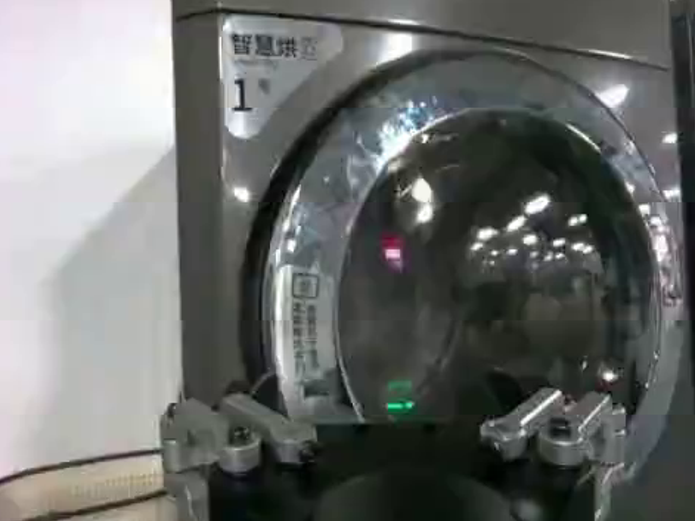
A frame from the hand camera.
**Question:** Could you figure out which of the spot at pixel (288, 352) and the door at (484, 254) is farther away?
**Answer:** door at (484, 254)

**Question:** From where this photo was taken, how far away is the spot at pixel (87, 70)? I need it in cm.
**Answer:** 116.8

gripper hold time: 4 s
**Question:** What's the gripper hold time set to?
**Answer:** 4 s

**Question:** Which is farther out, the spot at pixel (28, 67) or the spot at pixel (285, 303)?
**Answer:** spot at pixel (28, 67)

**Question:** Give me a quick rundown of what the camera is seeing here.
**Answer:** The camera faces the front of a grey machine with a big round glass door, and ceiling lights reflect in the glass. There are stickers with Chinese text on the body and on the door rim. Metal gripper parts show along the bottom, and a plain white surface is on the left.

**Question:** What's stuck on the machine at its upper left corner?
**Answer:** a label with Chinese text

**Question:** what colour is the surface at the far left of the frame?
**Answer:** white

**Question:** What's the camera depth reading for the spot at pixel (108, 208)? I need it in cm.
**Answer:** 116.5

